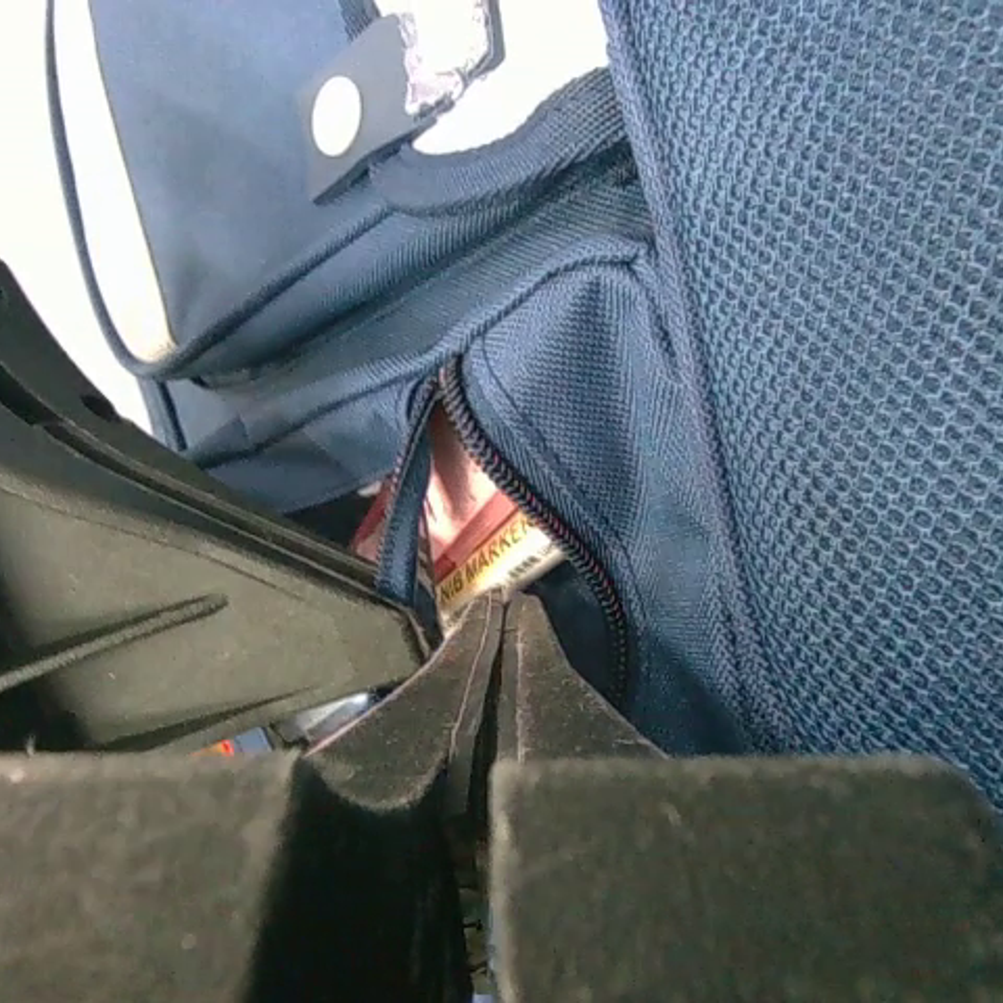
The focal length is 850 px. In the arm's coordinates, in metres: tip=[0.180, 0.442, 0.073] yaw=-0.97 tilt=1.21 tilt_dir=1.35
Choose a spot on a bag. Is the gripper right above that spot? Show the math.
Bag: at (815, 335)
Where the gripper would land: (512, 609)
Error right in the image ≈ 0.056 m
Error up in the image ≈ 0.043 m
Image right, in the arm's axes = (cos(yaw), sin(yaw)) = (cos(-0.97), sin(-0.97)) = (0.565, -0.825)
Image up, in the arm's axes = (-sin(yaw), cos(yaw)) = (0.825, 0.565)
Move = error right × image right + error up × image up = 0.056 × (0.565, -0.825) + 0.043 × (0.825, 0.565) = (0.067, -0.022) m
Goal = tip + move = (0.180, 0.442) + (0.067, -0.022) = (0.247, 0.420) m
Length of the move = √(0.067² + (-0.022)²) = 0.071 m
Lined up (within 0.02 m)? 0.071 ≥ 0.02, so no
